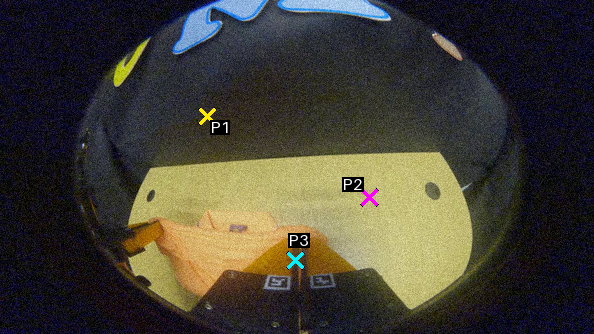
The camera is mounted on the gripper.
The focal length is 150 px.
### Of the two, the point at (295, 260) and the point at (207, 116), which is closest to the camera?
point at (295, 260)

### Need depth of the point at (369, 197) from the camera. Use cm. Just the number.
29.5

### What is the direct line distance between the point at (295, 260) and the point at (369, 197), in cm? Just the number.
25.7

